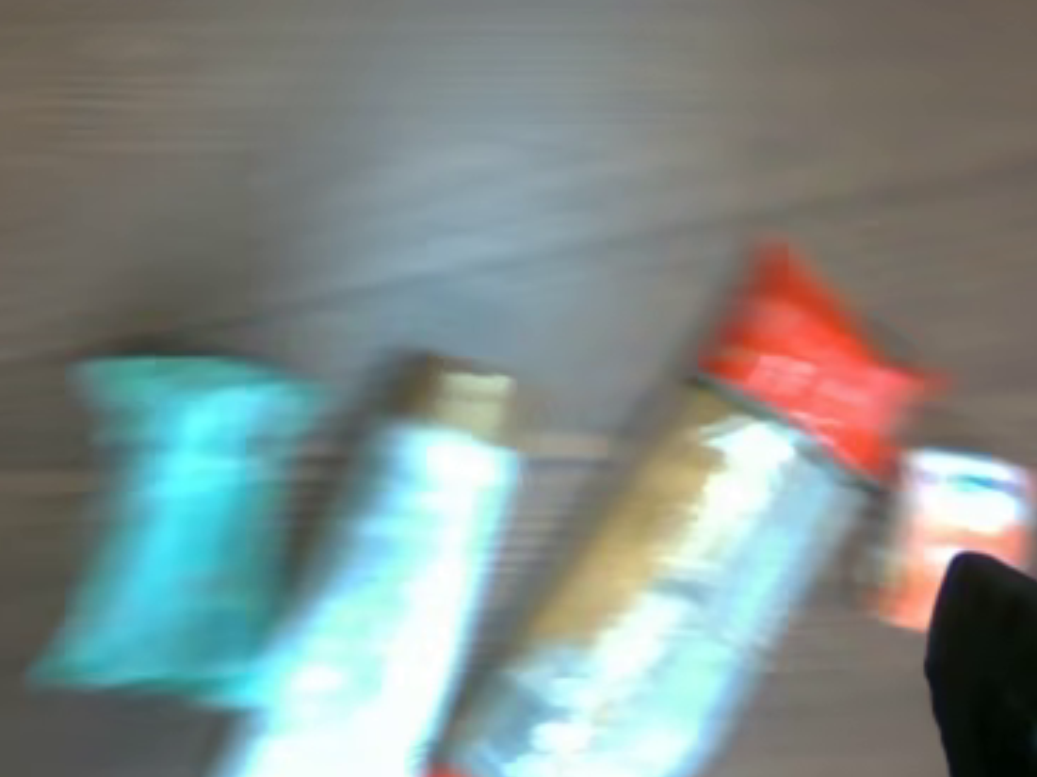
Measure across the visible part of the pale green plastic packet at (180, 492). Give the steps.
Real size ≈ 12.3 cm
Edge pixels: (153, 691), (200, 358)
Apparent size = √((200 - 153)² + (691 - 358)²) = 336 px
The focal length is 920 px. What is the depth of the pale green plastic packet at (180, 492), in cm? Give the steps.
Depth = focal length · real size / apparent size = 920 · 12.3 / 336 = 33.7 cm
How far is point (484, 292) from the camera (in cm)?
38.5
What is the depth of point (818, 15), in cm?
41.0
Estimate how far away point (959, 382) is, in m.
0.410
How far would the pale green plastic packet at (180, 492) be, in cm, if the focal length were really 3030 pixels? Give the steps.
Depth = focal length · real size / apparent size = 3030 · 12.3 / 336 = 110.9 cm
